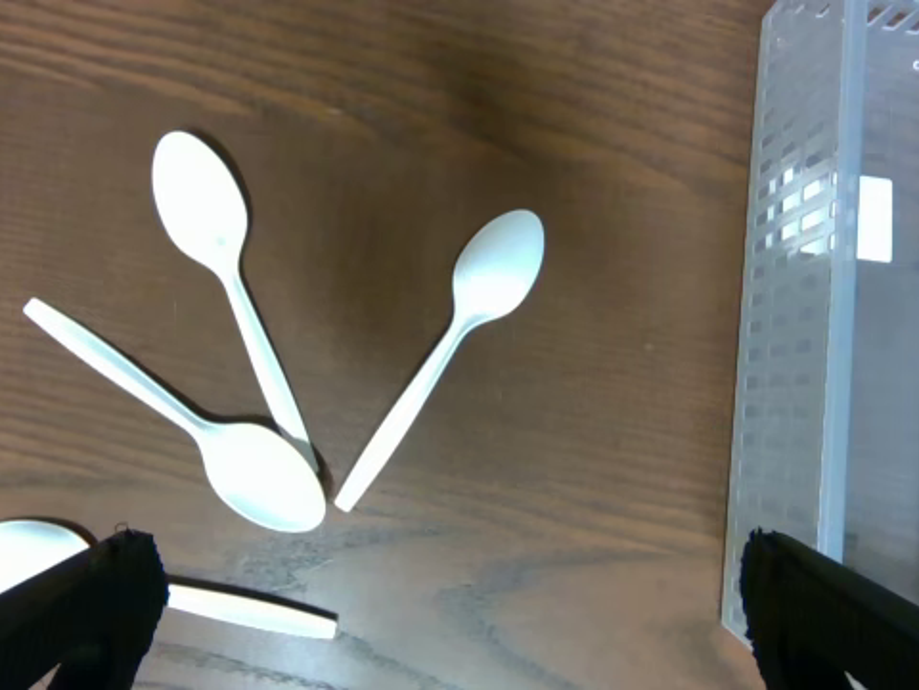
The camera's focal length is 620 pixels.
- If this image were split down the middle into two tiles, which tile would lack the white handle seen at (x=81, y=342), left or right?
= right
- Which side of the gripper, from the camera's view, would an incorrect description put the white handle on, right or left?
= right
